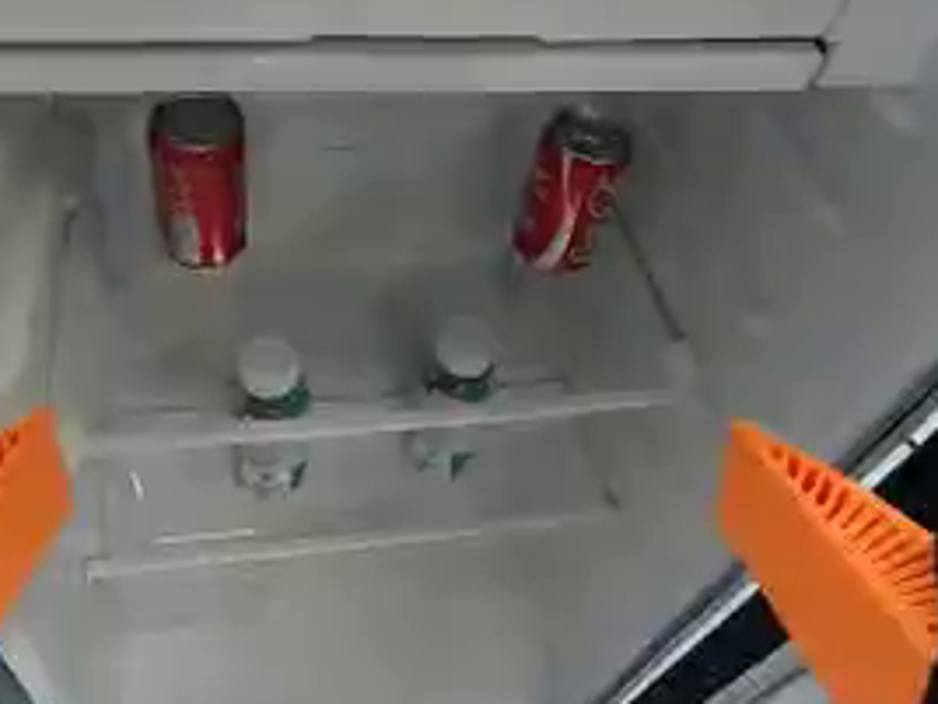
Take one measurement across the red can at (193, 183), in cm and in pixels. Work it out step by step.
Actual size ≈ 5.5 cm
Edges: (152, 183), (246, 183)
Size in pixels = 246 - 152 = 94 px
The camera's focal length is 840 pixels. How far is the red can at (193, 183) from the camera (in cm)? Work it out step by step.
Depth = focal length * actual size / size in pixels = 840 * 5.5 / 94 = 49.1 cm
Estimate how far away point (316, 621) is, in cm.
74.2
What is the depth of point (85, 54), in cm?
28.0
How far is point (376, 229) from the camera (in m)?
0.71
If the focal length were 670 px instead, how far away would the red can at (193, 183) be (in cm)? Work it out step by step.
Depth = focal length * actual size / size in pixels = 670 * 5.5 / 94 = 39.2 cm
